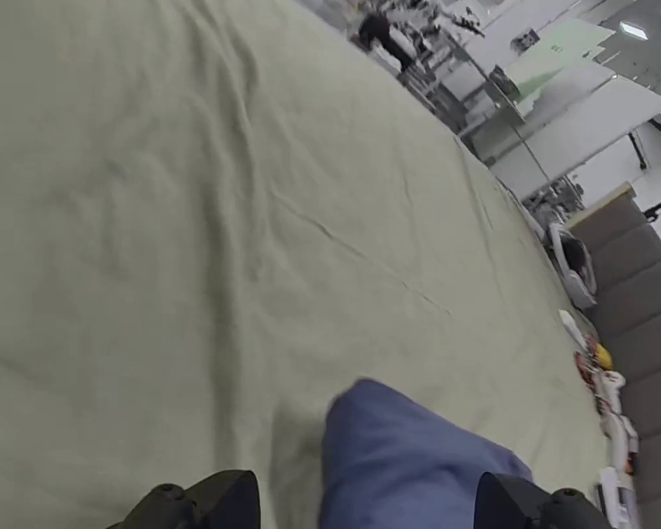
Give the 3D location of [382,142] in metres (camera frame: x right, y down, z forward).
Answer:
(0.071, -0.177, 0.515)

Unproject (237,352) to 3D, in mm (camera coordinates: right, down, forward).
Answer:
(-48, 44, 182)

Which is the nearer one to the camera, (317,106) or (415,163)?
(317,106)

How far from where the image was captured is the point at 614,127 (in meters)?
2.23

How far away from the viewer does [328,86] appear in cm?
51.0

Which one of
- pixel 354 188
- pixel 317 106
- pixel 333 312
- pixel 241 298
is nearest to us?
pixel 241 298

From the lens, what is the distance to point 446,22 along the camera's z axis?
3.39 m

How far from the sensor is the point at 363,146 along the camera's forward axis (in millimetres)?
456

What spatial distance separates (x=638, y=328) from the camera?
80.5cm

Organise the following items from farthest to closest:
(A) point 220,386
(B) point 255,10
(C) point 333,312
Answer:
(B) point 255,10
(C) point 333,312
(A) point 220,386

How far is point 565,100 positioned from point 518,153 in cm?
80.2

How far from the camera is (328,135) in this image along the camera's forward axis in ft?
1.33

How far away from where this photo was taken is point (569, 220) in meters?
1.20

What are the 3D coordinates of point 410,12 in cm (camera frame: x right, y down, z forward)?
(76.2, -272.1, 337.9)

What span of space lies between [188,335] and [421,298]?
227mm

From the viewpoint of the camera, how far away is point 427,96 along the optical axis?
12.788 ft

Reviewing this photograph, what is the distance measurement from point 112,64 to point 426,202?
1.322ft

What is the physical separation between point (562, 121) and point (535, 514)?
377.3 centimetres

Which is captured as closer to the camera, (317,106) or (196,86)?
(196,86)

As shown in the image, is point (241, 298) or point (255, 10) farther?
point (255, 10)

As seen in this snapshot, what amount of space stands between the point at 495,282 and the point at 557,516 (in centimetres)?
50.3

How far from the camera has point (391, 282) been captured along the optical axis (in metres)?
0.32

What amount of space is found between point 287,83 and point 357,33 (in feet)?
13.23
